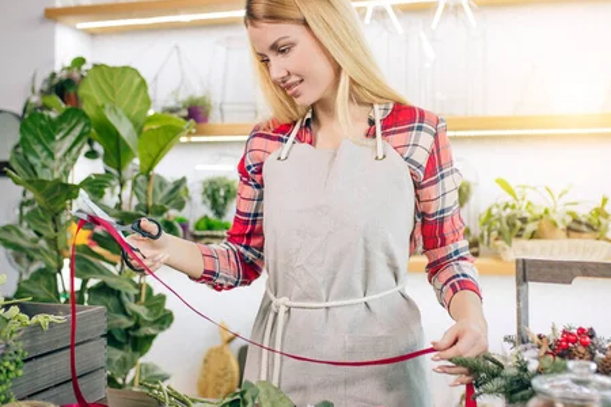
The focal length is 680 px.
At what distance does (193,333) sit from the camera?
10.4ft

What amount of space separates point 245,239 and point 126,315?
84cm

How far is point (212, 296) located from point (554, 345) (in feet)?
7.78

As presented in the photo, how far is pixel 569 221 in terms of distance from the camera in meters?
2.55

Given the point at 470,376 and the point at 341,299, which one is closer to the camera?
the point at 470,376

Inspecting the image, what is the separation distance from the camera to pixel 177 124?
220cm

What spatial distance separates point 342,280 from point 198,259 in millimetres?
284

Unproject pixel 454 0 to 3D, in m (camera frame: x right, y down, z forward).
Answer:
(0.62, -0.84, 2.80)

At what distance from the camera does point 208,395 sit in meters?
2.96

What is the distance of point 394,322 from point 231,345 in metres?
1.96

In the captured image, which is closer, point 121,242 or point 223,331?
point 121,242

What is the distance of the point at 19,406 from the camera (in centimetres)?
85

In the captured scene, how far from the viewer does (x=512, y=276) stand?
259 cm

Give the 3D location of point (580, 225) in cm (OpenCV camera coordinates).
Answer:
(104, 8, 252)

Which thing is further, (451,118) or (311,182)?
(451,118)

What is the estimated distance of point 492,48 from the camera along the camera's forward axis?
9.52ft

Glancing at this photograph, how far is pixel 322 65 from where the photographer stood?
133 cm

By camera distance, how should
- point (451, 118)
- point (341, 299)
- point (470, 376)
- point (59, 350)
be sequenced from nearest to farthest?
point (470, 376) < point (59, 350) < point (341, 299) < point (451, 118)

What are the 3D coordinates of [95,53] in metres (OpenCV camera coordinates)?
(-1.07, -0.77, 3.49)

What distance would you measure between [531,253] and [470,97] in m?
0.77

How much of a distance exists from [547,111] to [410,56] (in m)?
0.63

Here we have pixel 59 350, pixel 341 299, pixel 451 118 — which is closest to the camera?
pixel 59 350

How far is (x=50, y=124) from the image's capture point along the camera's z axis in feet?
6.34
